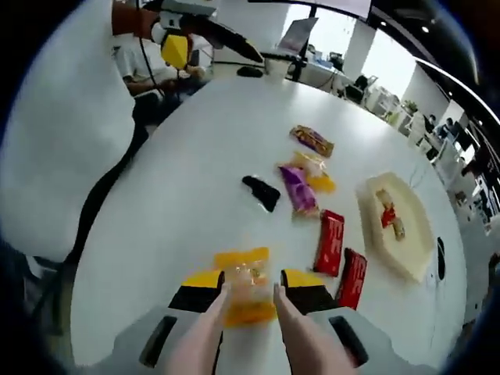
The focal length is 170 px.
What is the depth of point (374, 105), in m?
2.94
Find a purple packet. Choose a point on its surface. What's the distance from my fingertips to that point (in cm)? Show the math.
Where the fingertips would meet: at (267, 260), depth ≈ 12.8 cm
Purple packet: at (301, 194), depth ≈ 19.6 cm
Ahead = object depth - fingertip depth = 19.6 - 12.8 = 6.8 cm
Right of the fingertips ≈ 4.7 cm
Down from the fingertips ≈ -5.4 cm
Straight-line distance = sqrt(ahead^2 + right^2 + down^2) = sqrt(6.8^2 + 4.7^2 + (-5.4)^2) = 9.9 cm
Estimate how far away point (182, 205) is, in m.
0.18
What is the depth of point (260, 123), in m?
0.30
